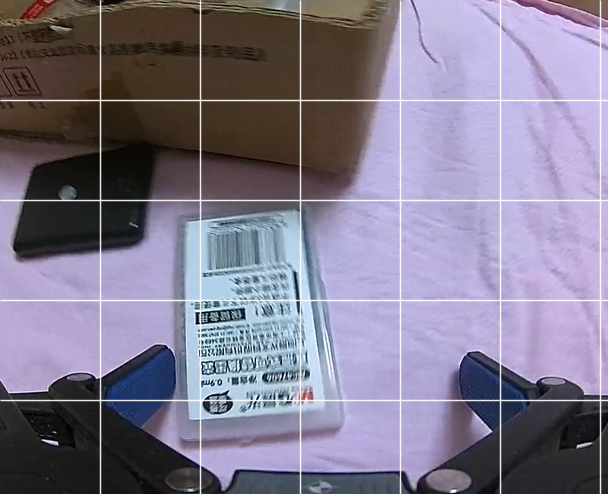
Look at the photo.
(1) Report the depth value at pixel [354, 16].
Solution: About 9.1 in
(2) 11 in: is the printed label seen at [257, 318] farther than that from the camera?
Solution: No
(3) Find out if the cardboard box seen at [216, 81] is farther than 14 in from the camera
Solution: No
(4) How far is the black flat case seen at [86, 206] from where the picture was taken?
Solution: About 6.9 in
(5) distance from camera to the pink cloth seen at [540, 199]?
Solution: About 7.2 in
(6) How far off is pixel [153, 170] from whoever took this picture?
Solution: About 7.5 in
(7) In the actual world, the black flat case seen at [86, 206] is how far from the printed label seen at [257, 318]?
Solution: About 3.6 in
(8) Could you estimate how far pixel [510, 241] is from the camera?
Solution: About 6.7 in
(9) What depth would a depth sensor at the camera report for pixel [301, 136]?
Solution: About 6.6 in
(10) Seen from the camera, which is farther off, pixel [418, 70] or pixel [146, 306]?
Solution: Pixel [418, 70]
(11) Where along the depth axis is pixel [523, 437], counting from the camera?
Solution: About 2.6 in
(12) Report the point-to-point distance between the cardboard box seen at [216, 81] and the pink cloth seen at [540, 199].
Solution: About 5.9 in
